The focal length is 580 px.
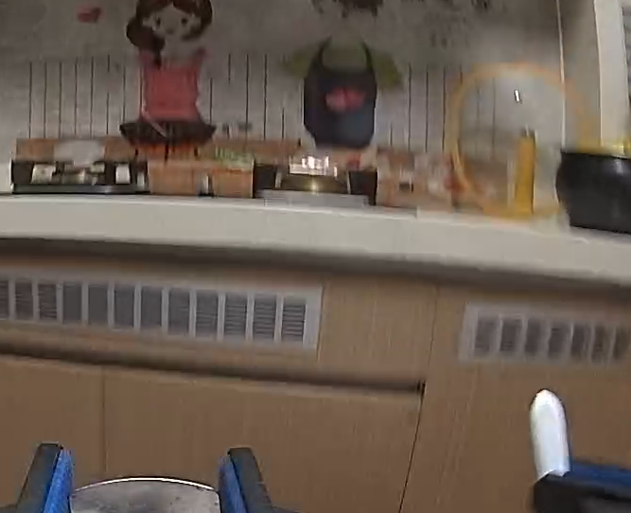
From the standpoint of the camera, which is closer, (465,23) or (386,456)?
(386,456)

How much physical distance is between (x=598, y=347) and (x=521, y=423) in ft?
0.51

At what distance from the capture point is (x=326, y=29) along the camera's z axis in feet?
4.13

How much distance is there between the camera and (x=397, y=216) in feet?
2.33

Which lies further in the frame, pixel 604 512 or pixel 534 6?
pixel 534 6

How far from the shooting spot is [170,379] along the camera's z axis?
75.9cm

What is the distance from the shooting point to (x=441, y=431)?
2.546ft

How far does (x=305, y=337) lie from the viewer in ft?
2.48

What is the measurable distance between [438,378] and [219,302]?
311 mm

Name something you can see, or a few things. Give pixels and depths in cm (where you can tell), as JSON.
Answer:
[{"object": "spoon", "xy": [550, 446]}, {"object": "kitchen counter", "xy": [245, 223], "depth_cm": 70.8}]

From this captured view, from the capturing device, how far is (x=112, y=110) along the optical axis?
127.6 cm

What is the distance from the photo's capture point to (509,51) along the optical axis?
127.0cm

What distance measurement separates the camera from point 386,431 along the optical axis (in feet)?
2.54

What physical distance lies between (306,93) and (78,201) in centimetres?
71.0

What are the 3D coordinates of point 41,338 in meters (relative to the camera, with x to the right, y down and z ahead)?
(-0.384, 0.114, 0.751)

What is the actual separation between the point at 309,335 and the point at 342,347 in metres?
0.05

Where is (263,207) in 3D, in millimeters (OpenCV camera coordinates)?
(-62, -59, 706)
